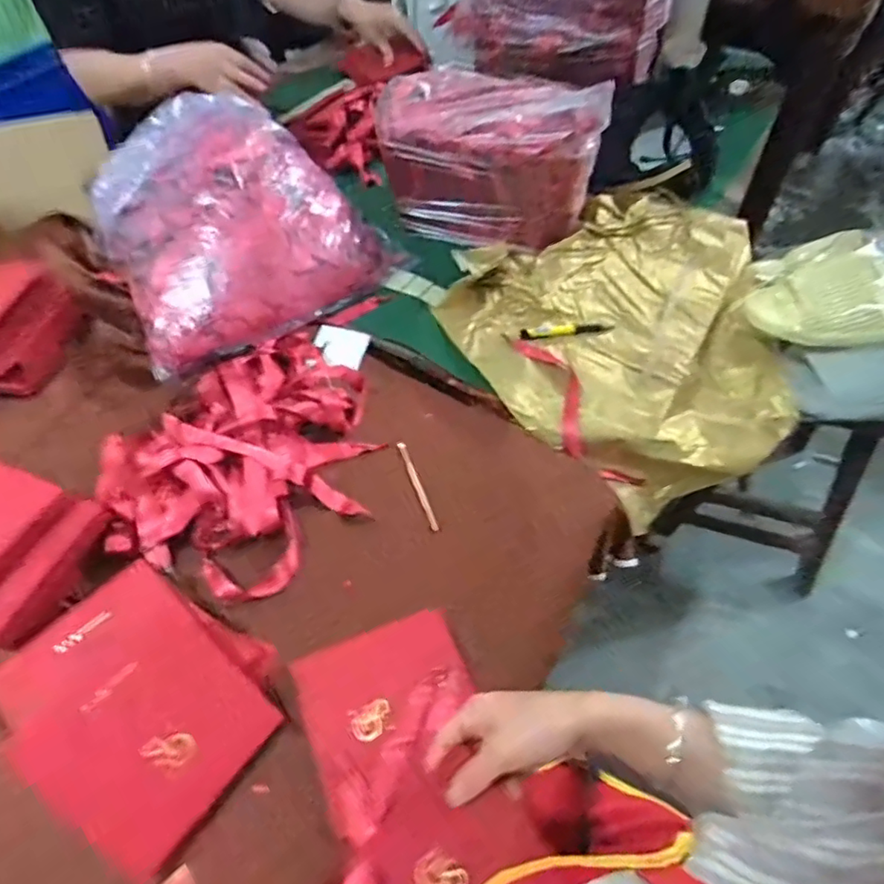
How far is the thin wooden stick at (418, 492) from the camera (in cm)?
62.6
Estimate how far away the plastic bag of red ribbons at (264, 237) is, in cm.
77.8
